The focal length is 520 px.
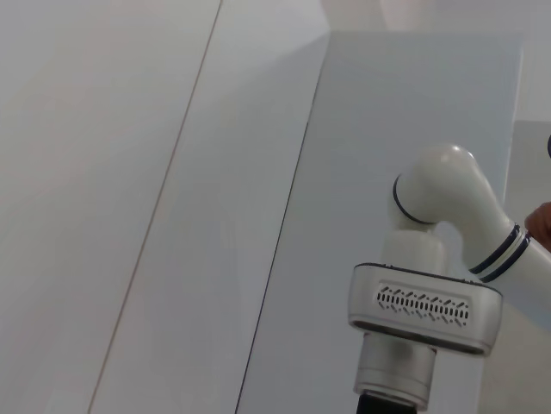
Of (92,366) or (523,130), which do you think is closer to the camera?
(92,366)

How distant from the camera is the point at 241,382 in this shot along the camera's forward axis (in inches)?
37.54

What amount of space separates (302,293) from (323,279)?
0.047m

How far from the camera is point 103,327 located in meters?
0.603

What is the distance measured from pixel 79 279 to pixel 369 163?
0.637m

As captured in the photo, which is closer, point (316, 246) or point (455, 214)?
point (455, 214)

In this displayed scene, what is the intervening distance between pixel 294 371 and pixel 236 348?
114 mm

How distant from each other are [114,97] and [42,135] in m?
0.105

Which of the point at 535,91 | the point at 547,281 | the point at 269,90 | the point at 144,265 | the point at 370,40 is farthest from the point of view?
the point at 535,91

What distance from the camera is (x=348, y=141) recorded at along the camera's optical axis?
1.061 metres

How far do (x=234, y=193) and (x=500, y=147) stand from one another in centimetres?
49.2

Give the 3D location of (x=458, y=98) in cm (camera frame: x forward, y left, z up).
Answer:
(100.7, -35.9, 21.1)

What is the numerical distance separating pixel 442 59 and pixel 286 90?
0.323 metres

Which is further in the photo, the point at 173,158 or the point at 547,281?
the point at 173,158

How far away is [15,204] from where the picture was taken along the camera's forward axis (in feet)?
1.567

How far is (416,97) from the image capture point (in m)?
1.038

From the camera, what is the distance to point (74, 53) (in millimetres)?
517

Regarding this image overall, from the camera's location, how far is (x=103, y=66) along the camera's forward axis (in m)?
0.554

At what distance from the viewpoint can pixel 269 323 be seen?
3.241ft

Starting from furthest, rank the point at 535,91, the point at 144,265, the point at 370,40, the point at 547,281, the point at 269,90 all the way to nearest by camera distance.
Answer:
1. the point at 535,91
2. the point at 370,40
3. the point at 269,90
4. the point at 144,265
5. the point at 547,281

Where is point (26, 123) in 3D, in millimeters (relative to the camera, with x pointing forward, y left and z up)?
(477, 219, 77)

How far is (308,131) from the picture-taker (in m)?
1.098

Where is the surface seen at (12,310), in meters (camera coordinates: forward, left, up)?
(0.488, 0.237, -0.093)
